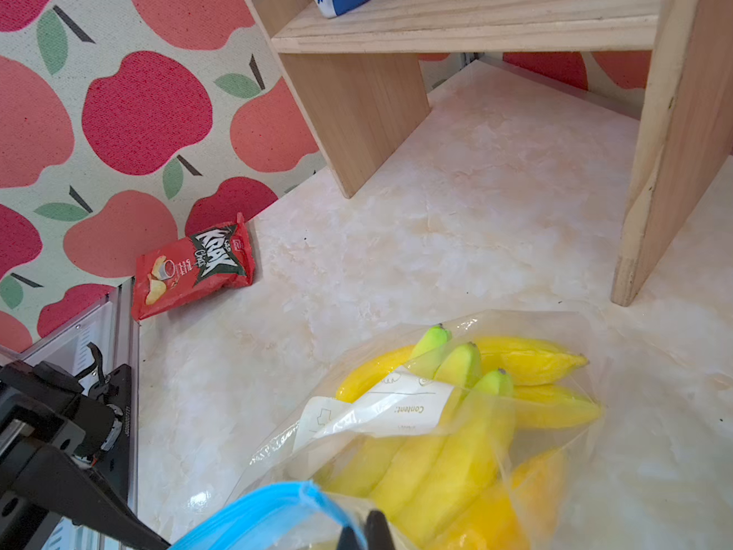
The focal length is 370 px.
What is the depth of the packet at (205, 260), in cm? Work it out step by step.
Actual span ≈ 19.0 cm
Endpoints: (135, 283), (251, 246)
Apparent span = √((251 − 135)² + (283 − 246)²) = 122 px
Distance = focal length × actual span / apparent span = 370 × 19.0 / 122 = 57.6 cm
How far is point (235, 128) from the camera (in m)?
0.628
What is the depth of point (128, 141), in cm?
58.0
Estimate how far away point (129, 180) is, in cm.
61.2
